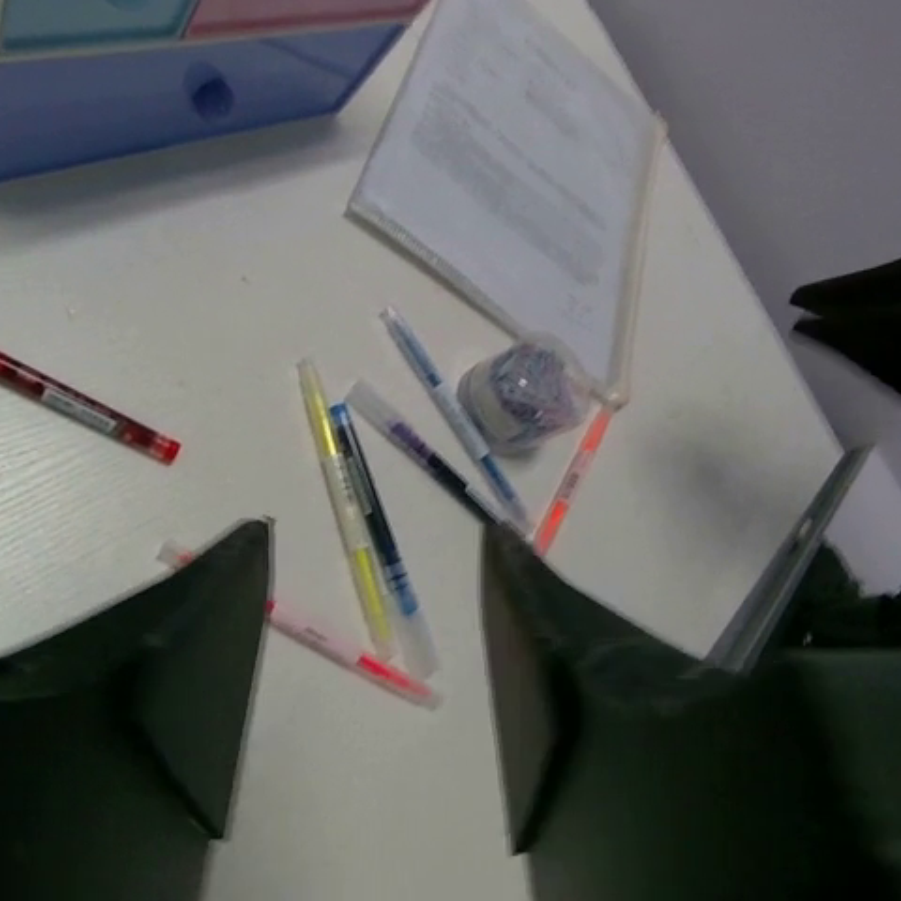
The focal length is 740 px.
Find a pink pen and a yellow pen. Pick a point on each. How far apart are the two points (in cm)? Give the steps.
Pink pen: at (303, 629), depth ≈ 32.7 cm
Yellow pen: at (361, 554), depth ≈ 35.7 cm
Difference in the image plane ≈ 3.8 cm
Depth difference = 35.7 − 32.7 = 3.0 cm
Distance = √(difference in the image plane² + depth difference²) = √(3.8² + 3.0²) = 4.8 cm
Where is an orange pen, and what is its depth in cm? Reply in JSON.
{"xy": [594, 436], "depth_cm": 49.3}
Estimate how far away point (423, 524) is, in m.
0.390
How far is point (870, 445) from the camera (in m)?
0.753
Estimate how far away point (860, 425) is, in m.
0.752
